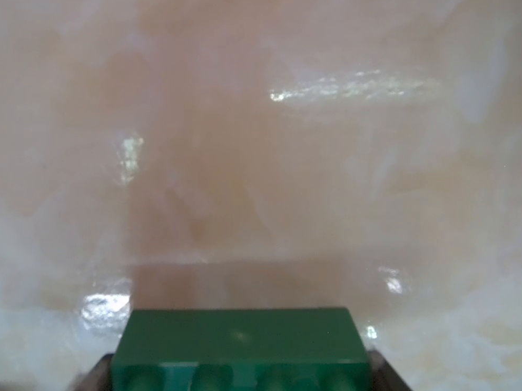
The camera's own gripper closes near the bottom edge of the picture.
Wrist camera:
how far r the fingers from the green brick @ 241,349
(in millimeters) No need to be exact. Reply in plain English. roughly 11mm
